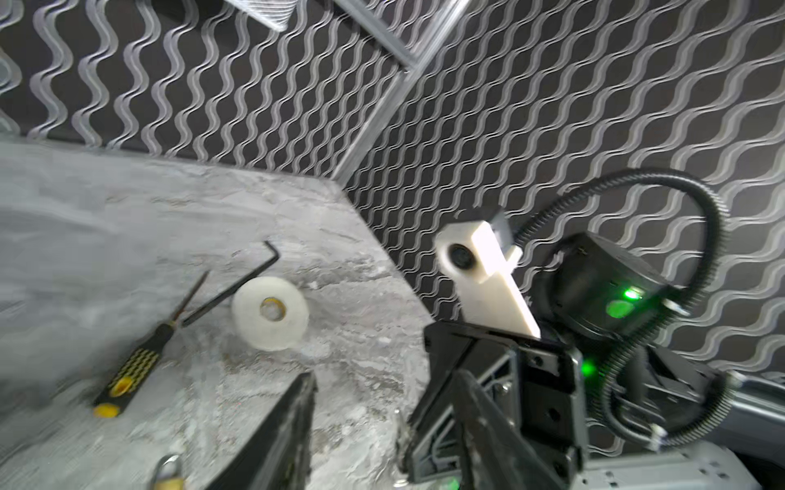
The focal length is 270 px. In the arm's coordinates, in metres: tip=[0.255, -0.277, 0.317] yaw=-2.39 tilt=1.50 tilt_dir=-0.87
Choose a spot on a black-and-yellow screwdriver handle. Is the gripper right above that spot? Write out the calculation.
Black-and-yellow screwdriver handle: at (115, 397)
Where the gripper would land: below the image
Offset right in the image ≈ -0.098 m
Offset up in the image ≈ 0.089 m
Image right, in the arm's axes = (cos(yaw), sin(yaw)) = (cos(-2.39), sin(-2.39)) = (-0.731, -0.683)
Image up, in the arm's axes = (-sin(yaw), cos(yaw)) = (0.683, -0.731)
Move = offset right × image right + offset up × image up = -0.098 × (-0.731, -0.683) + 0.089 × (0.683, -0.731) = (0.132, 0.002) m
New position = tip + move = (0.255, -0.277) + (0.132, 0.002) = (0.387, -0.275) m
Distance to move = √(0.132² + 0.002²) = 0.132 m
Lined up (within 0.02 m)? 0.132 ≥ 0.02, so no
